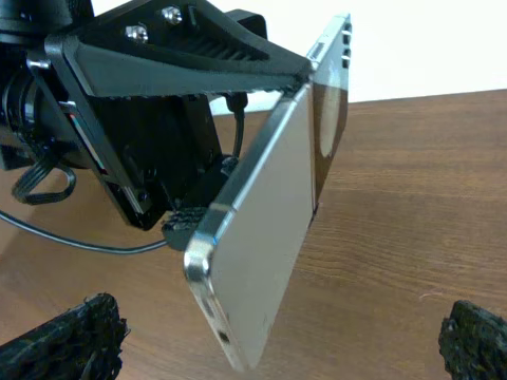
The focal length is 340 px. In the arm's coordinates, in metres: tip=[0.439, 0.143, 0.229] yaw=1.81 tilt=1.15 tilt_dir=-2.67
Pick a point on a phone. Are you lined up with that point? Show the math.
Phone: at (245, 242)
Where the gripper would land if it went straight down: (285, 314)
Error right in the image: about -0.002 m
Error up in the image: about 0.013 m
Image right, in the arm's axes = (cos(yaw), sin(yaw)) = (cos(1.81), sin(1.81)) = (-0.237, 0.972)
Image up, in the arm's axes = (-sin(yaw), cos(yaw)) = (-0.972, -0.237)
Move = error right * image right + error up * image up = -0.002 * (-0.237, 0.972) + 0.013 * (-0.972, -0.237) = (-0.012, -0.005) m
Target = tip + move = (0.439, 0.143) + (-0.012, -0.005) = (0.427, 0.138) m
Distance to move = sqrt((-0.012)^2 + (-0.005)^2) = 0.013 m
Lined up (within 0.02 m)? 0.013 < 0.02, so yes
